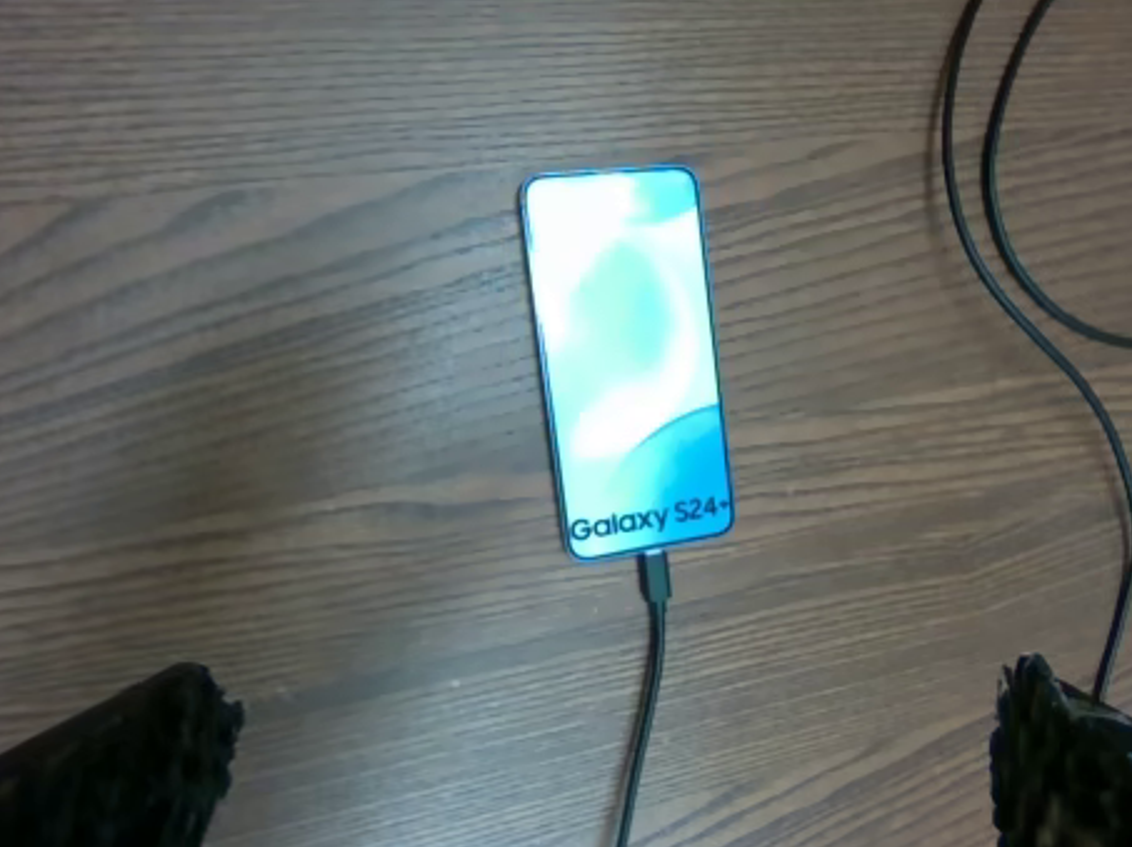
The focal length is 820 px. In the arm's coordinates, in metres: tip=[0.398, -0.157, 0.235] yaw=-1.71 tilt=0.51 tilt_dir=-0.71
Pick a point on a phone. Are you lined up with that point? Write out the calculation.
Phone: at (615, 248)
Going straight down, the gripper lands at: (442, 487)
Offset right in the picture ≈ 0.068 m
Offset up in the picture ≈ 0.097 m
Picture right, in the arm's axes = (cos(yaw), sin(yaw)) = (cos(-1.71), sin(-1.71)) = (-0.139, -0.990)
Picture up, in the arm's axes = (-sin(yaw), cos(yaw)) = (0.990, -0.139)
Move = offset right × picture right + offset up × picture up = 0.068 × (-0.139, -0.990) + 0.097 × (0.990, -0.139) = (0.087, -0.081) m
Goal = tip + move = (0.398, -0.157) + (0.087, -0.081) = (0.485, -0.238) m
Length of the move = √(0.087² + (-0.081)²) = 0.119 m
Lined up (within 0.02 m)? 0.119 ≥ 0.02, so no
